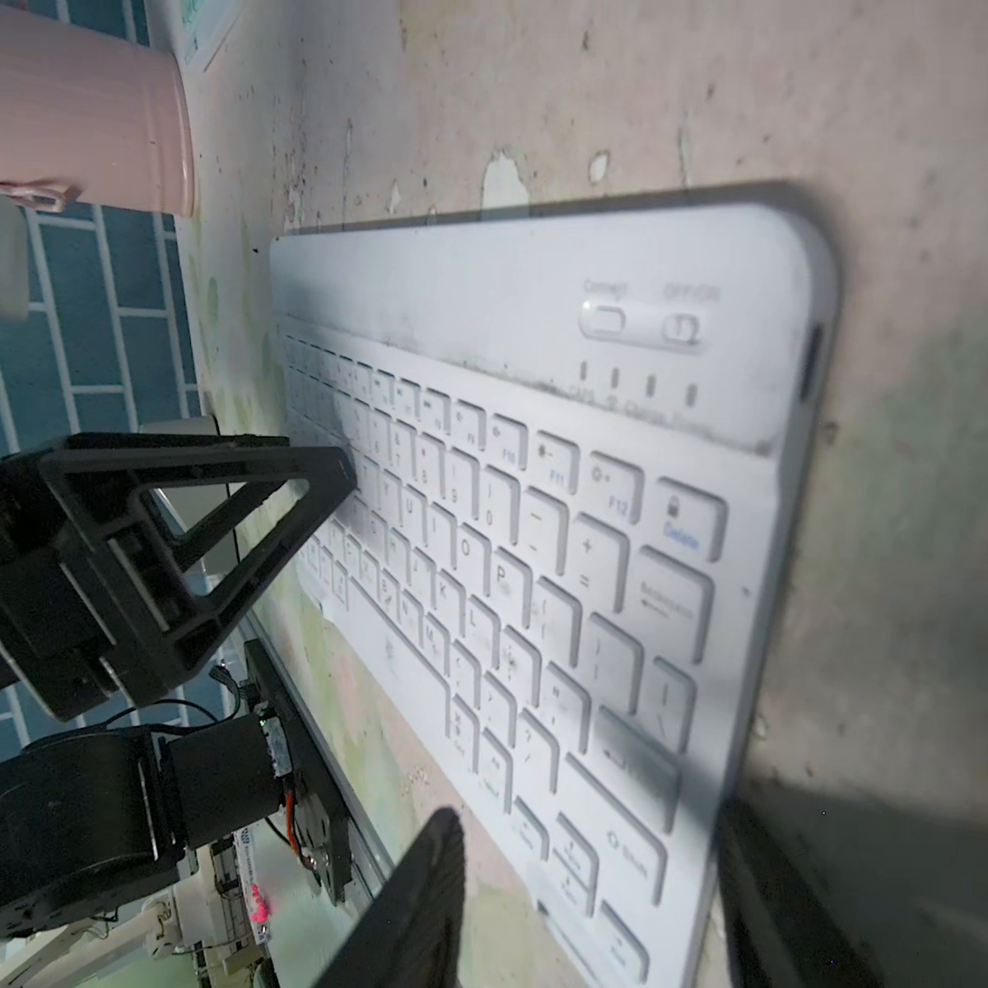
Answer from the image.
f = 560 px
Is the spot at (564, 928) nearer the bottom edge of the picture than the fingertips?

Yes.

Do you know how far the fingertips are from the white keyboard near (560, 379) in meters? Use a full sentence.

The distance separating the white keyboard from the fingertips is 0.074 meters.

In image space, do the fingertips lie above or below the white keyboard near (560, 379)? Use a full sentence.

The fingertips appear below the white keyboard near (560, 379) in the image.

